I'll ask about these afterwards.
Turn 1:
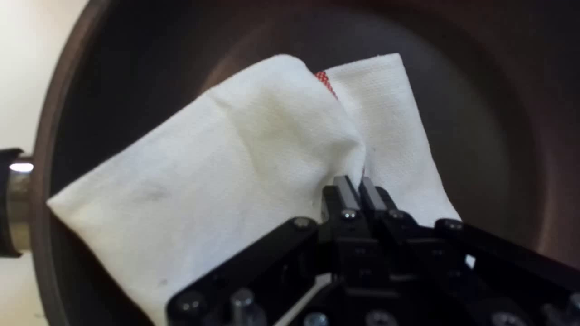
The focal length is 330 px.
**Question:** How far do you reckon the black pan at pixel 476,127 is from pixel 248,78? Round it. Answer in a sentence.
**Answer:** The distance separating the black pan at pixel 476,127 and pixel 248,78 is roughly 15 cm.

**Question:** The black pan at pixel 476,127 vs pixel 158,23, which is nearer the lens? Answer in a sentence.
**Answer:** In the depth comparison of the black pan at pixel 476,127 and pixel 158,23, the closer one is pixel 158,23.

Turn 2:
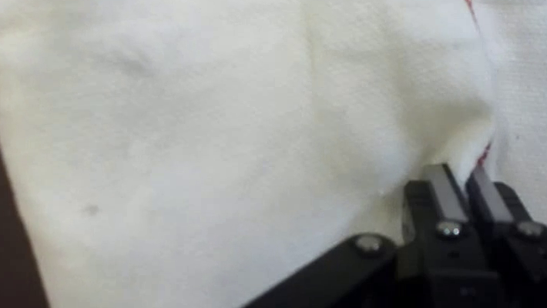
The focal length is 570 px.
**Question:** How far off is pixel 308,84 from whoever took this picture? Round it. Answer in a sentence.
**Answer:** The estimated depth of pixel 308,84 from the camera is 17 cm.

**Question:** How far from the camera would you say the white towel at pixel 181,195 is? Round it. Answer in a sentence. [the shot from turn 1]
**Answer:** The photo places the white towel at pixel 181,195 at a depth of 16 cm.

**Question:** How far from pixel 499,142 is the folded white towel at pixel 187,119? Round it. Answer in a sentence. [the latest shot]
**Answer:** The segment joining the folded white towel at pixel 187,119 and pixel 499,142 has a length of 10 cm.

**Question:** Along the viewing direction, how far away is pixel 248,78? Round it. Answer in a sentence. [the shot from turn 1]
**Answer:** The camera is separated from pixel 248,78 by 17 cm.

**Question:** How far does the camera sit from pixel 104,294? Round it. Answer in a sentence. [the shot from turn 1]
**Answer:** Pixel 104,294 lies at roughly 15 cm from the camera.

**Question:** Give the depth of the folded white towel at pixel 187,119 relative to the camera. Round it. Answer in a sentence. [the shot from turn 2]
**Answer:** The folded white towel at pixel 187,119 sits 17 cm from the camera.

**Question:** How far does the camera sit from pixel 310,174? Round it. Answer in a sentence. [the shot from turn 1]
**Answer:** The depth of pixel 310,174 is 17 cm.

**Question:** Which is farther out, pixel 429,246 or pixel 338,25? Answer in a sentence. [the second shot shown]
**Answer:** Comparing how far pixel 429,246 and pixel 338,25 are from the camera, the farther is pixel 338,25.

